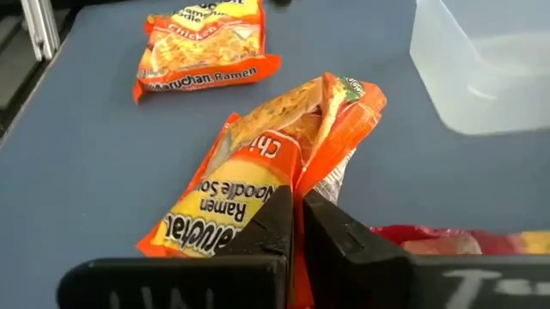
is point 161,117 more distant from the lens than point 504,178 Yes
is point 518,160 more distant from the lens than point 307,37 No
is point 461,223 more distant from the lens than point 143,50 No
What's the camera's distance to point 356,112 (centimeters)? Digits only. 11.6
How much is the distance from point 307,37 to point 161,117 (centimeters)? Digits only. 16.6
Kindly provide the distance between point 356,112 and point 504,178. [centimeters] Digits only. 14.2
